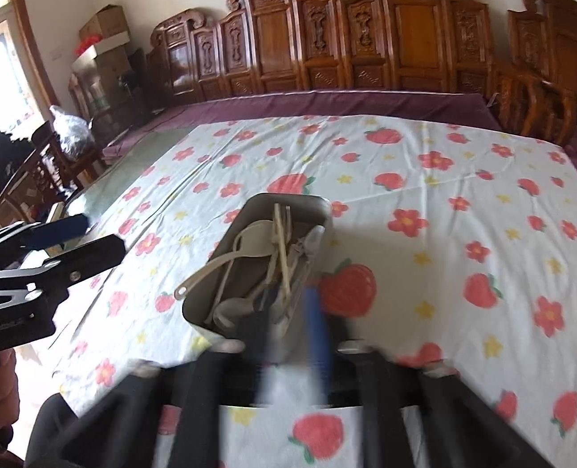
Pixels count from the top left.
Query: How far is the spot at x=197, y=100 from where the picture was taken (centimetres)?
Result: 153.8 centimetres.
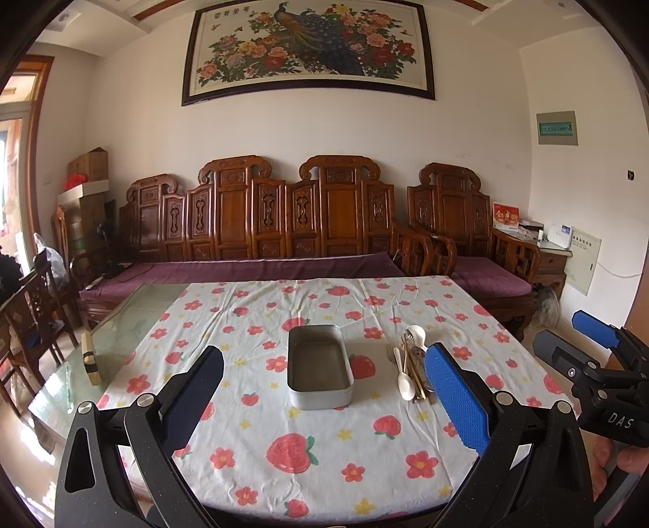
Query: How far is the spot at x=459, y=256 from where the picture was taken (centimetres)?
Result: 152.9 centimetres.
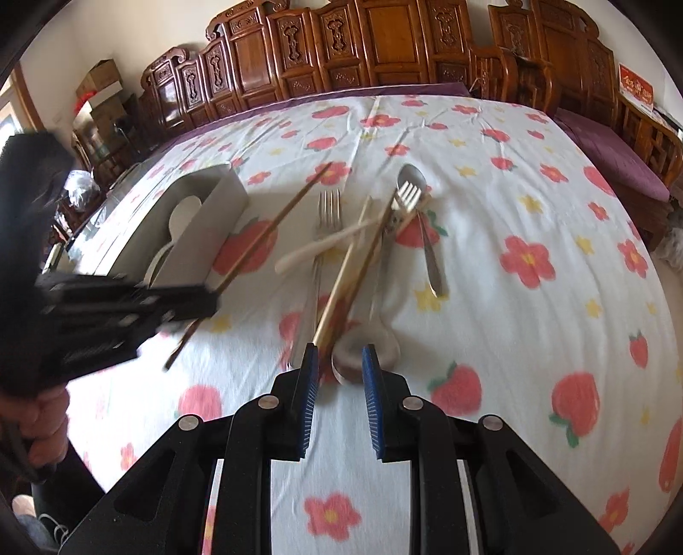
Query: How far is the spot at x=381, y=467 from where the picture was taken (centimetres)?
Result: 12.8 centimetres.
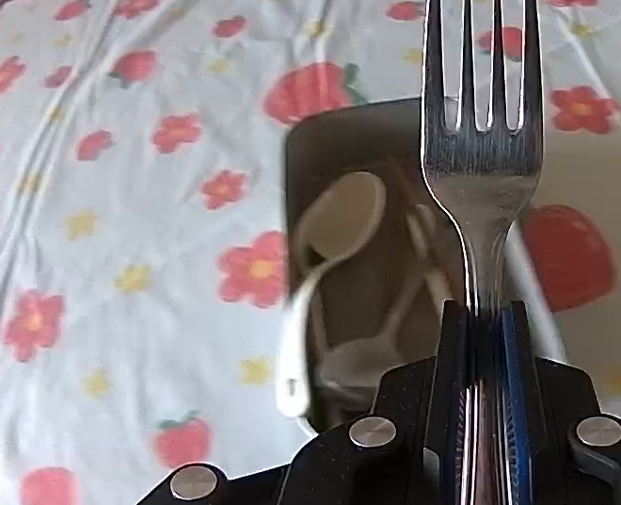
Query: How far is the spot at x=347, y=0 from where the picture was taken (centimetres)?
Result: 52.3 centimetres.
